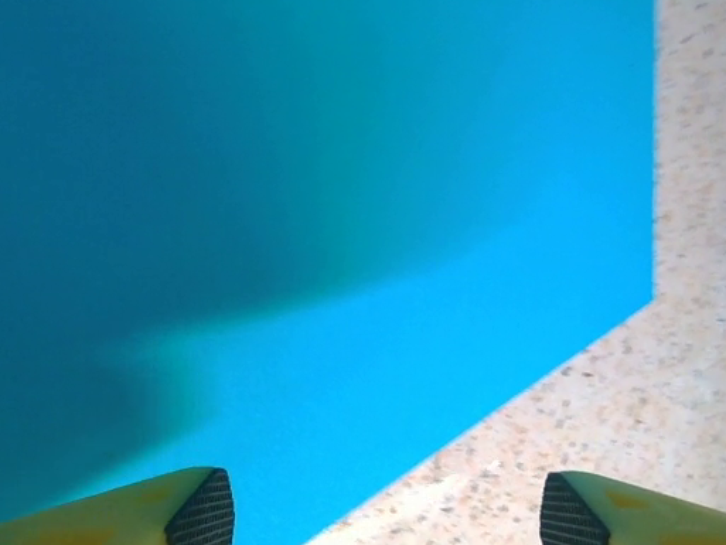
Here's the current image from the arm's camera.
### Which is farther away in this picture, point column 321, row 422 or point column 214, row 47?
point column 321, row 422

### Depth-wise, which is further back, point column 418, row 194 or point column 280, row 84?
point column 418, row 194

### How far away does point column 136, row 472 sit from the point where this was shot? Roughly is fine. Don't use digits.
one hundred two millimetres

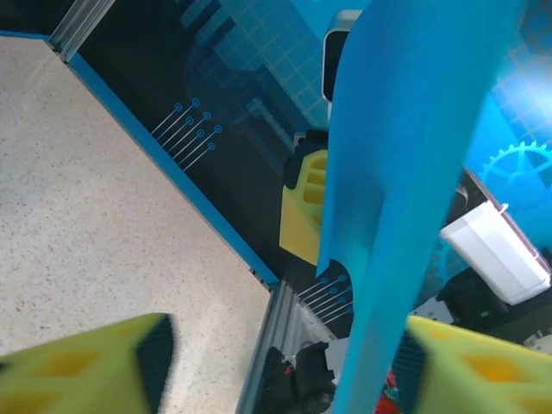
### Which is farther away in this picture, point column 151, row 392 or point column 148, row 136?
point column 148, row 136

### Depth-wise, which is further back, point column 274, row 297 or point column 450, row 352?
point column 274, row 297

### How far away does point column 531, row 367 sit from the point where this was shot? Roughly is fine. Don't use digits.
sixty-two millimetres

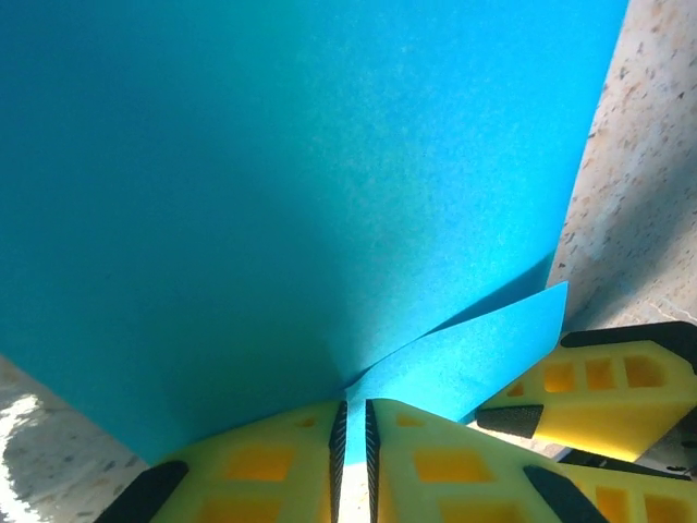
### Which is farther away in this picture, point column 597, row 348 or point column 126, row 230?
point column 597, row 348

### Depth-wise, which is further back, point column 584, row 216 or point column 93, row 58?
point column 584, row 216

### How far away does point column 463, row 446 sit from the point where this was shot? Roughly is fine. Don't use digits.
sixty-eight millimetres

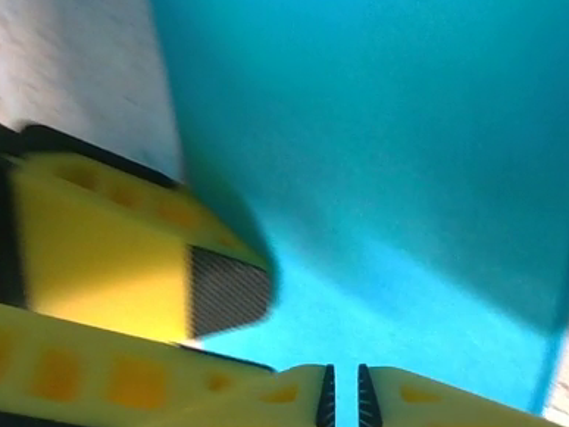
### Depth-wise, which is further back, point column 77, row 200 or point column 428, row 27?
point column 77, row 200

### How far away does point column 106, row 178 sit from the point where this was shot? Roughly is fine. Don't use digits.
one hundred forty-two millimetres

